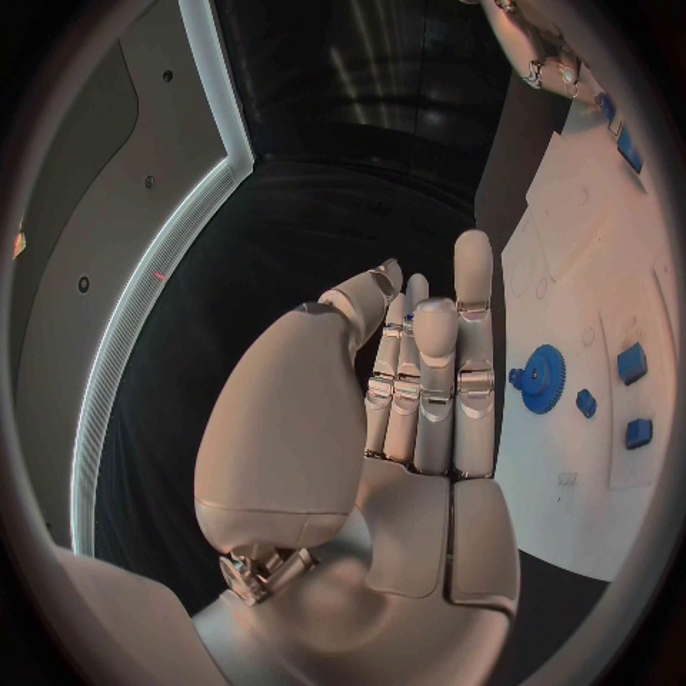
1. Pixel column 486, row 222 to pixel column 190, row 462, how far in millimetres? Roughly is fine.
1307 millimeters.
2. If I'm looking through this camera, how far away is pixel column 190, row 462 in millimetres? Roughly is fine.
630 millimeters.
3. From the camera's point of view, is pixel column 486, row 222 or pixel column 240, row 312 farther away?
Pixel column 240, row 312.
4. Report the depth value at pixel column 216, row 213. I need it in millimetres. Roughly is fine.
1185 millimeters.
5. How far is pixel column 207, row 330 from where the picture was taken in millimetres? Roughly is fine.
823 millimeters.
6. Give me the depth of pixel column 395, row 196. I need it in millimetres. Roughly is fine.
887 millimeters.
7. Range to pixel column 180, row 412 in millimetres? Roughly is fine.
706 millimeters.
